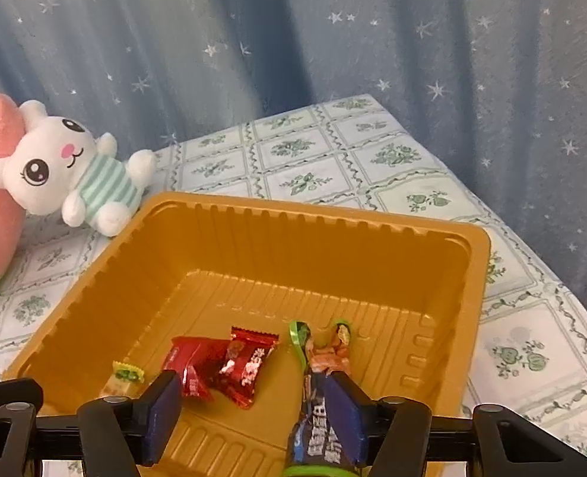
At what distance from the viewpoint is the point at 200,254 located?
0.370 m

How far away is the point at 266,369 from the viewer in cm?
29.2

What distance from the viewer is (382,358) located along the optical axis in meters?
0.280

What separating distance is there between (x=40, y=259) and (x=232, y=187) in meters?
0.246

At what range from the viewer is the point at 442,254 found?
0.890ft

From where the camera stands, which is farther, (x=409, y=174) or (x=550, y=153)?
(x=550, y=153)

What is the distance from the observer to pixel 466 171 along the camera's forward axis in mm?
740

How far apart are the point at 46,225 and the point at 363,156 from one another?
41.5 centimetres

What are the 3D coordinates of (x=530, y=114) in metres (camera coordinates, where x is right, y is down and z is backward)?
(0.389, -0.207, -0.633)

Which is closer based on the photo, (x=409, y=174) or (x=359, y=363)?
(x=359, y=363)

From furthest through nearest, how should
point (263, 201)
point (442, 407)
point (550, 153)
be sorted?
1. point (550, 153)
2. point (263, 201)
3. point (442, 407)

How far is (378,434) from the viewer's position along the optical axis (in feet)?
0.299

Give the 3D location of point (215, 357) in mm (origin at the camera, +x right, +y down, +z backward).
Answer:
(-50, 77, -279)

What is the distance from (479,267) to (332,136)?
1.079 ft

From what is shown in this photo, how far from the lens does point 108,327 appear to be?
31.2 cm

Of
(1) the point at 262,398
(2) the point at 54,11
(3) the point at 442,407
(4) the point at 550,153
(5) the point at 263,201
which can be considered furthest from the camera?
(4) the point at 550,153

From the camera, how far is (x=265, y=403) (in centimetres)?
27.1

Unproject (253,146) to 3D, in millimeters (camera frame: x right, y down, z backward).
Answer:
(-50, -116, -554)

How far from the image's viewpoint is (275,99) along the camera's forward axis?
653mm

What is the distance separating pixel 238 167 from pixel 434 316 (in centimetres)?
31.2

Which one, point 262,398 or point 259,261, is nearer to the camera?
point 262,398

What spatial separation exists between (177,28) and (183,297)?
0.382 metres

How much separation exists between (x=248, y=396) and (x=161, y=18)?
50.3 cm
